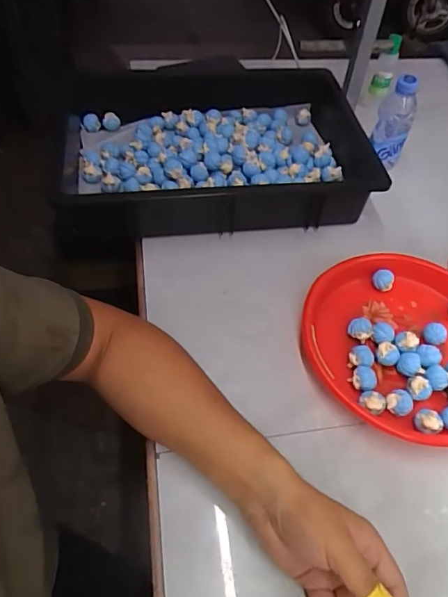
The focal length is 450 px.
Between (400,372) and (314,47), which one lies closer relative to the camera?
(400,372)

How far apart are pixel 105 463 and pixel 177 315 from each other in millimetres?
732

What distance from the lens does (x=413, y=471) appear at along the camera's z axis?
47.4 centimetres

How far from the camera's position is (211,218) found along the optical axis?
0.62 m

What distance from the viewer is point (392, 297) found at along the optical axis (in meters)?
0.60

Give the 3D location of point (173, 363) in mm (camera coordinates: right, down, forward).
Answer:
(-51, 65, 461)

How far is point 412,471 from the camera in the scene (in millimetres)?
474

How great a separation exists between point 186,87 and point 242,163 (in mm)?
844

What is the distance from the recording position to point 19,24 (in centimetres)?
146.9

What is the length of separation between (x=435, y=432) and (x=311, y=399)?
132 millimetres

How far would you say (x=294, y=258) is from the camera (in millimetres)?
622

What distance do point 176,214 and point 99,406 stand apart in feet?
2.45

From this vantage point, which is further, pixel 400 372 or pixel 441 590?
pixel 400 372

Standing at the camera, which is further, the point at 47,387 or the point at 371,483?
the point at 47,387

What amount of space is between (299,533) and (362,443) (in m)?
0.16

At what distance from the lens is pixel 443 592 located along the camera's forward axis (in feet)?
1.37

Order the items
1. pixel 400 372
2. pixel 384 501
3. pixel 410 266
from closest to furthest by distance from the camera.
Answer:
pixel 384 501
pixel 400 372
pixel 410 266

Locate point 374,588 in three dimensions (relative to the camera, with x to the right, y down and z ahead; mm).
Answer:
(111, 214, 340)

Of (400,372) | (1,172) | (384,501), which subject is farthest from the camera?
(1,172)

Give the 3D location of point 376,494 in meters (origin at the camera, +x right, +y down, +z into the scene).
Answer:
(0.154, 0.198, 0.463)

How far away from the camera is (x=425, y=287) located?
0.60 meters

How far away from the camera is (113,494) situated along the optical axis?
3.643 feet

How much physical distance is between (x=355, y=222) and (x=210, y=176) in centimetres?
23.0
